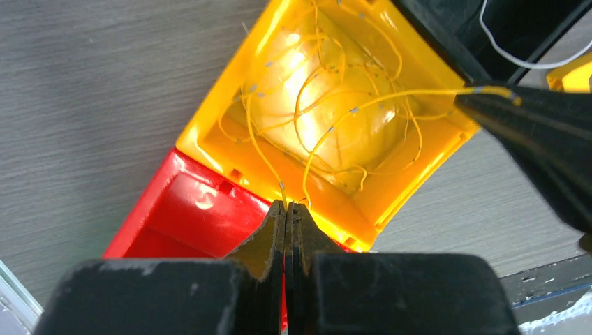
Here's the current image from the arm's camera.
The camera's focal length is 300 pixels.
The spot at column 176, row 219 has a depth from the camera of 10.0 in.
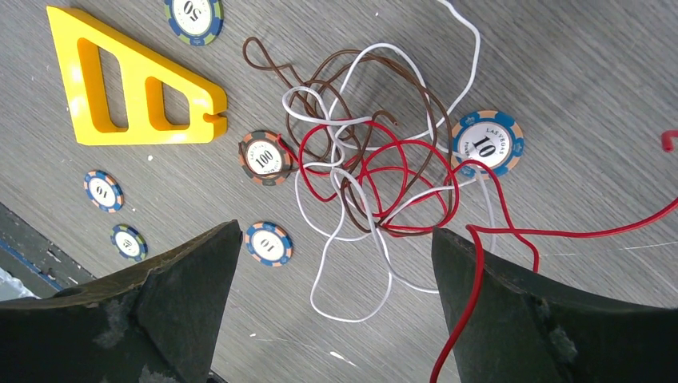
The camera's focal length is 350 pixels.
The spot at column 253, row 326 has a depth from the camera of 12.8 in.
